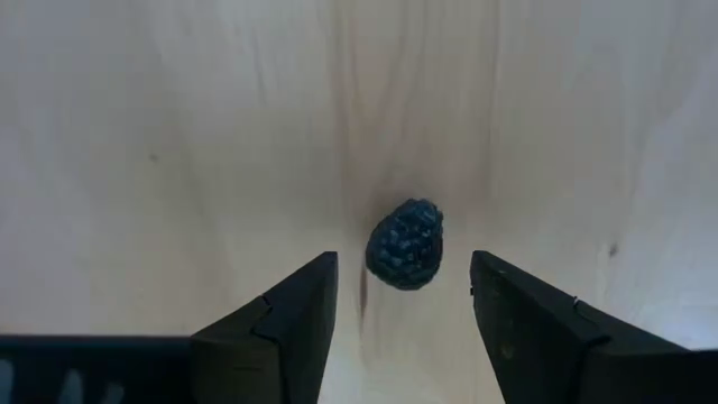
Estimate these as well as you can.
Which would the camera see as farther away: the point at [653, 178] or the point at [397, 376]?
the point at [397, 376]
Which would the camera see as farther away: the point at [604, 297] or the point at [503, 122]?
the point at [604, 297]
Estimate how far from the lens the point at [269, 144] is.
Roughly 0.113 m.
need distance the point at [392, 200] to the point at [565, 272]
Best guess: 0.071 m.
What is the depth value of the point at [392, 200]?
Somewhere near 0.121 m.
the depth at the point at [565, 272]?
0.133 m.
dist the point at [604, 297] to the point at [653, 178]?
That's roughly 0.048 m.
